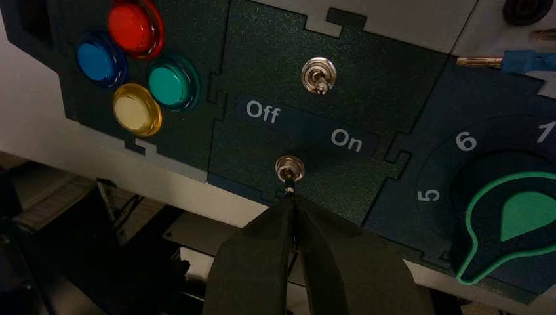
the top switch at (319, 75) vs pixel (257, 300) closest: Pixel (257, 300).
Euclidean distance pixel (488, 200) to the top switch at (319, 75): 8.8 cm.
range delta pixel (364, 182) minus pixel (344, 251): 6.6 cm.
viewer distance to pixel (223, 165): 16.8 cm.
pixel (134, 109) camera distance: 16.0 cm.
